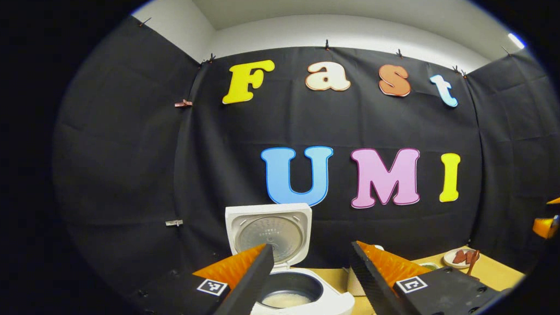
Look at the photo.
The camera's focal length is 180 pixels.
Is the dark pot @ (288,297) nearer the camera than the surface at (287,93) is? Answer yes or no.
yes
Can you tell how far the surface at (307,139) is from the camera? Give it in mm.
~774 mm
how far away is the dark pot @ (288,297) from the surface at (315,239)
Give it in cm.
~36.2 cm
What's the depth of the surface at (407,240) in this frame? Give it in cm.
~57.7 cm
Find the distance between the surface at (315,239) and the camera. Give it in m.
~0.696 m
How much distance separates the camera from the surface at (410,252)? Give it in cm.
~55.8 cm
